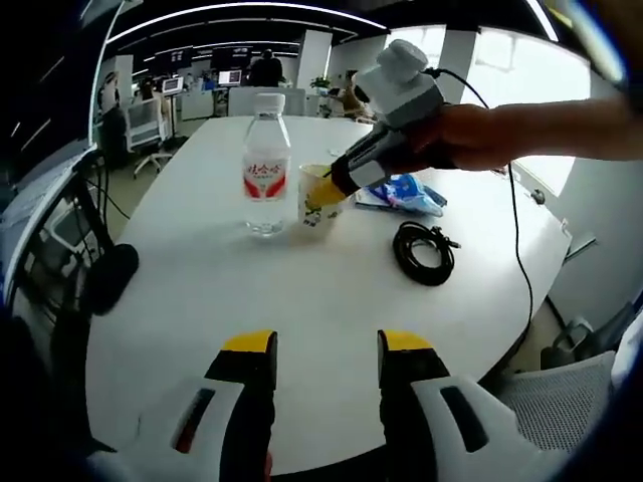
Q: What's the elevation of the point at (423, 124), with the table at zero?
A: 176 millimetres
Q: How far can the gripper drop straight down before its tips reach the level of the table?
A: 69 millimetres
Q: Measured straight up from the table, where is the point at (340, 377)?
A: 0 millimetres
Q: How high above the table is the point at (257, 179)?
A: 86 millimetres
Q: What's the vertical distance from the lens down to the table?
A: 189 millimetres
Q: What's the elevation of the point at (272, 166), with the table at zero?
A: 100 millimetres
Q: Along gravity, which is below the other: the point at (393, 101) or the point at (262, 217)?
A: the point at (262, 217)
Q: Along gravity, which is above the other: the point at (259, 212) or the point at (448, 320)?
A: the point at (259, 212)
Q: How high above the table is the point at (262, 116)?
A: 151 millimetres
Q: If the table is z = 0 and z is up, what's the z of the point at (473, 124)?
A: 196 millimetres
